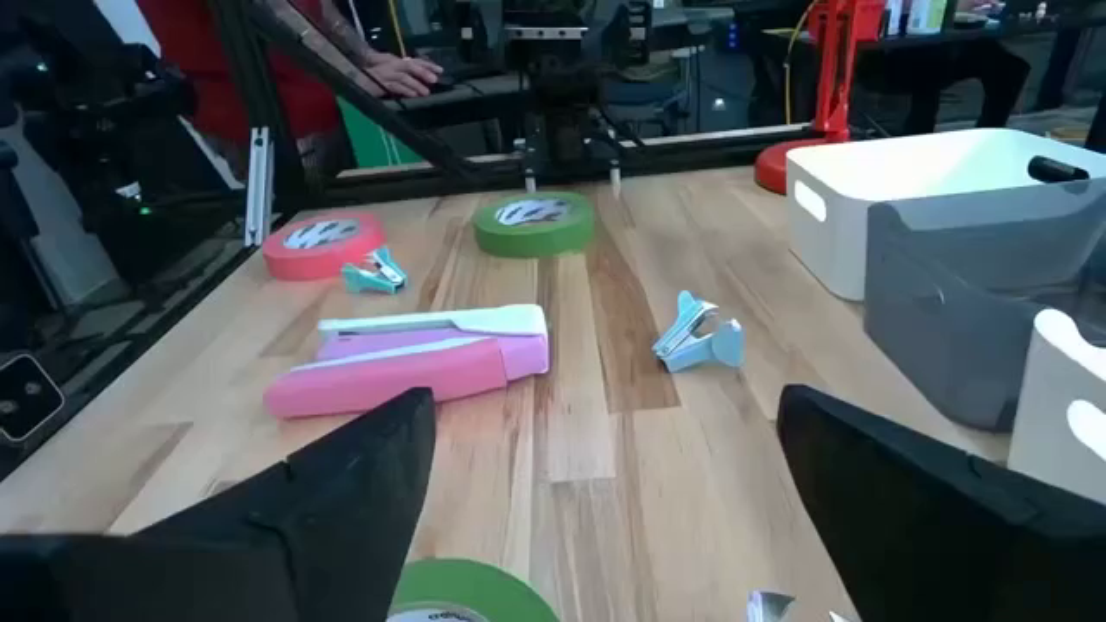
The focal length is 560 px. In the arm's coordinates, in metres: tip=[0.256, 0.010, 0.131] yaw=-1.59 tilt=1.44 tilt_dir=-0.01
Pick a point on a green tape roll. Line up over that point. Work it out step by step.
Green tape roll: pixel (536, 225)
Where the gripper would land: below the image
Offset right in the image ~ -0.047 m
Offset up in the image ~ 0.433 m
Image right, in the arm's axes = (cos(yaw), sin(yaw)) = (cos(-1.59), sin(-1.59)) = (-0.019, -1.000)
Image up, in the arm's axes = (-sin(yaw), cos(yaw)) = (1.000, -0.019)
Move = offset right * image right + offset up * image up = -0.047 * (-0.019, -1.000) + 0.433 * (1.000, -0.019) = (0.434, 0.039) m
Goal = tip + move = (0.256, 0.010) + (0.434, 0.039) = (0.690, 0.049) m
Length of the move = sqrt(0.434**2 + 0.039**2) = 0.436 m
Already lined up (within 0.02 m)? 0.436 >= 0.02, so no
